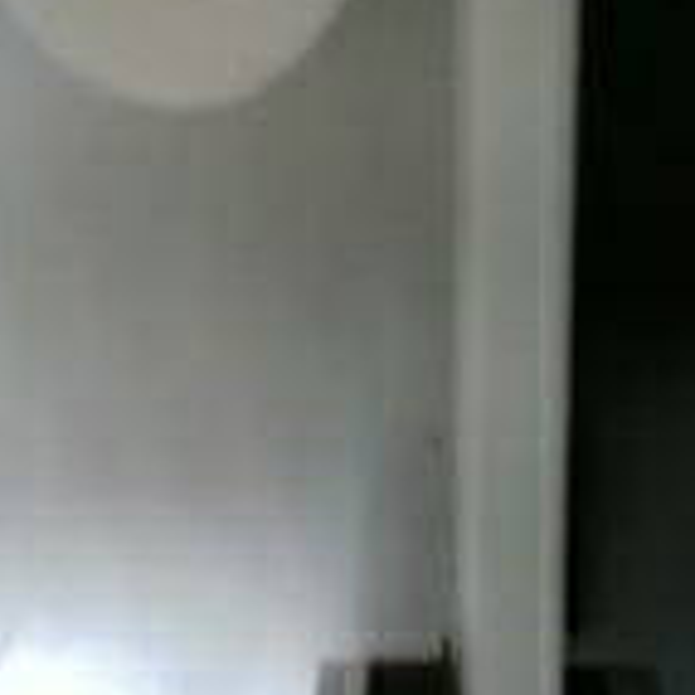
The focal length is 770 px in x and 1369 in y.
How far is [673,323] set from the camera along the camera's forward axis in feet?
0.282

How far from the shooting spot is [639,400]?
88 mm

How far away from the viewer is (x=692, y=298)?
0.085 meters

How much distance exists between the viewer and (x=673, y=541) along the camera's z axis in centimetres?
9.1

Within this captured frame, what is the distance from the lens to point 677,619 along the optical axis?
0.303ft

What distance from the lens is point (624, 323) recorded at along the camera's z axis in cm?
8.6
